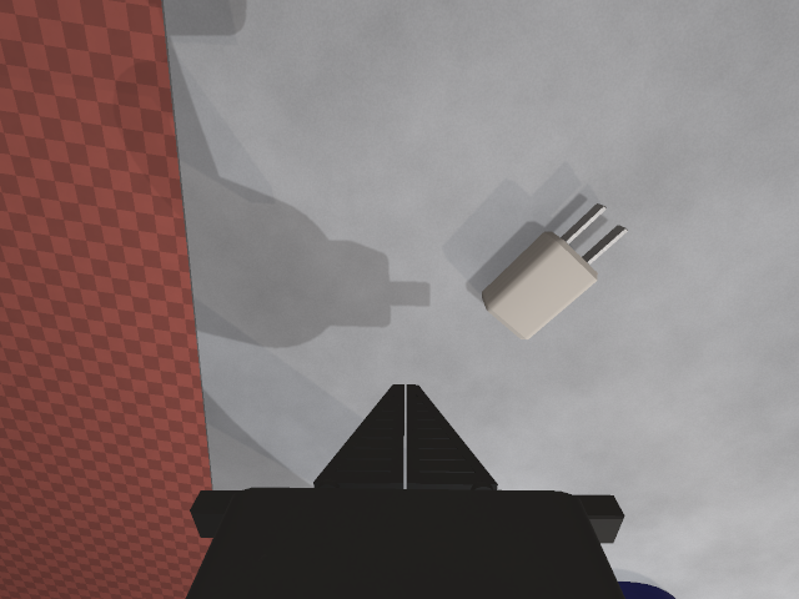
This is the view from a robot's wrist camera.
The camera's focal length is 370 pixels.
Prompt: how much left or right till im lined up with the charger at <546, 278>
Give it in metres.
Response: 0.054 metres to the right

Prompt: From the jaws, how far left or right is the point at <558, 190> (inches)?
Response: 2.4 inches to the right

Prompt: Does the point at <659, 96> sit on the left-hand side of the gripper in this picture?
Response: no

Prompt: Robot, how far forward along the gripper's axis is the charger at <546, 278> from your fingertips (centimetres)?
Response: 3.1 centimetres

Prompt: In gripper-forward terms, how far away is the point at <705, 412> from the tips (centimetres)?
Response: 4.1 centimetres

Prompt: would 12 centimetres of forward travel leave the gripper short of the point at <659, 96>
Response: no

